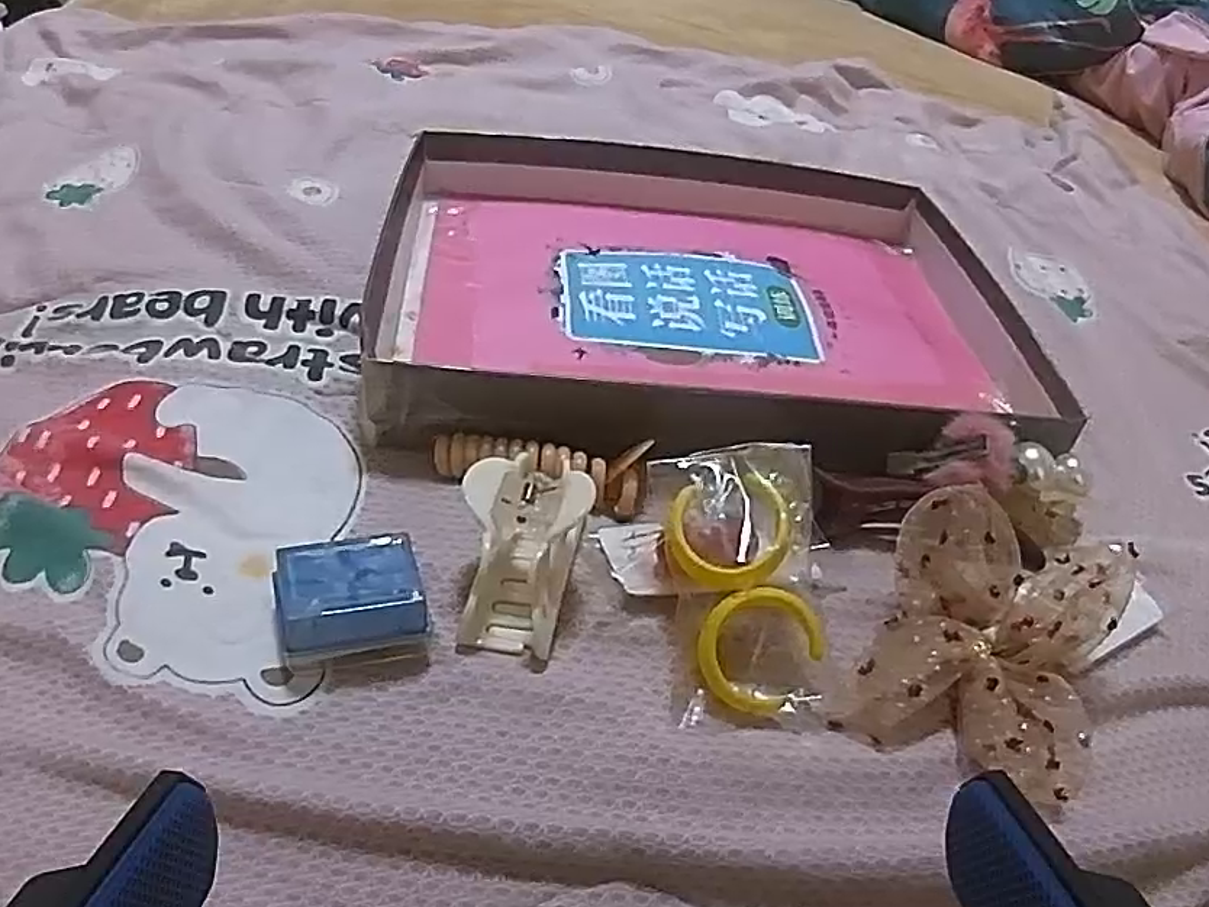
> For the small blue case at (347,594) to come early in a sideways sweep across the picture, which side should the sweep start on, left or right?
Left.
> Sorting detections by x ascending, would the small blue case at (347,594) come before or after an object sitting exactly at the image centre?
Before.
